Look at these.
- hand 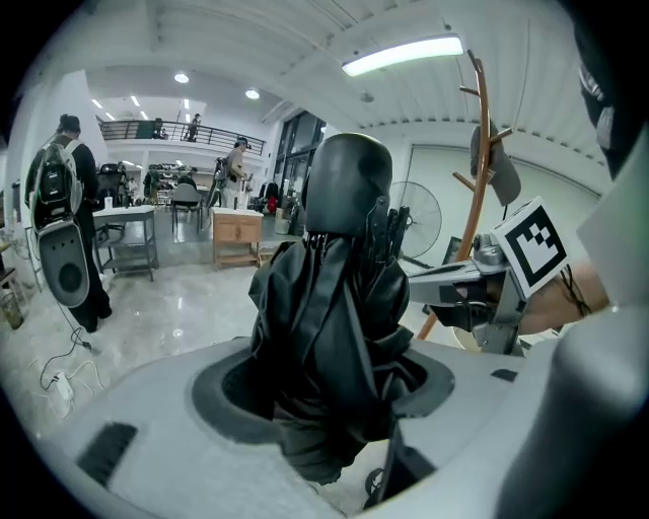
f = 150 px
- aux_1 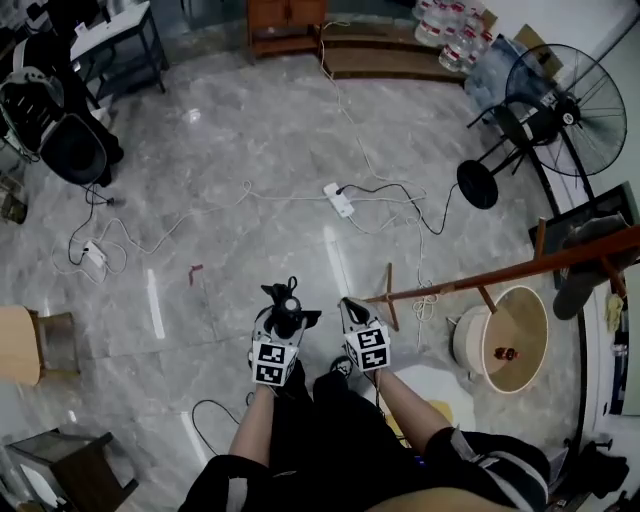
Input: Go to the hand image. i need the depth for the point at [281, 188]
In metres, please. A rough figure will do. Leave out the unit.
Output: 5.9
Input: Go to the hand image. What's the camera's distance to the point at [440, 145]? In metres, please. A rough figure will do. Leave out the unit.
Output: 1.9
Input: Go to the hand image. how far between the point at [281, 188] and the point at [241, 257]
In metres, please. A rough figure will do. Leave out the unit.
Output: 4.8
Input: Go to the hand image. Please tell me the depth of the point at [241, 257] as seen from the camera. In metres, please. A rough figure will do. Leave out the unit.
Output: 2.1
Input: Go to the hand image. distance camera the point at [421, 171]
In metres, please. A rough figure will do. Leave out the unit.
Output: 2.3
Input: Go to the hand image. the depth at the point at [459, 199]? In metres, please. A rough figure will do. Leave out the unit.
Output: 1.9
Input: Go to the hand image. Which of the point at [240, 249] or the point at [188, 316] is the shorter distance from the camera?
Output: point at [188, 316]
